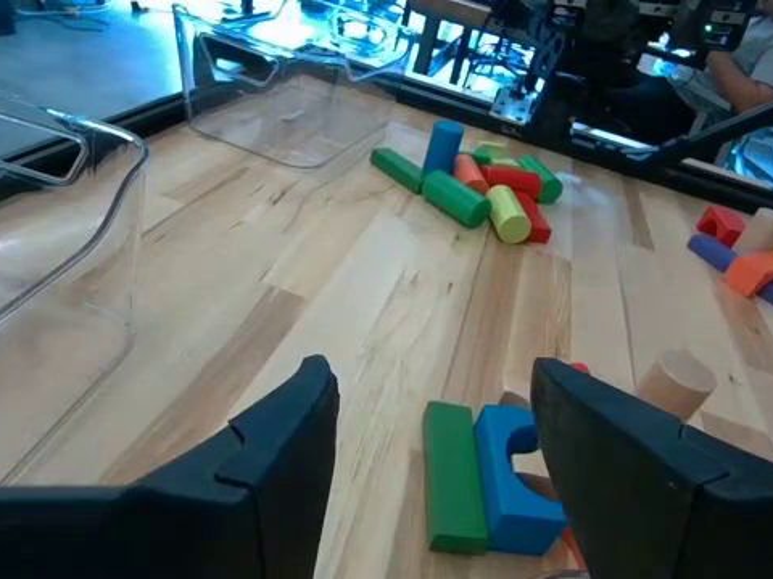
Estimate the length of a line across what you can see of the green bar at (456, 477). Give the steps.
Physical size ≈ 2.5 cm
Edges: (426, 479), (479, 476)
Size in the image = √((479 − 426)² + (479 − 476)²) = 53 px
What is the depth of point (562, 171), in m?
0.657
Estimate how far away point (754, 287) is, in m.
0.479
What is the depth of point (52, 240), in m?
0.337
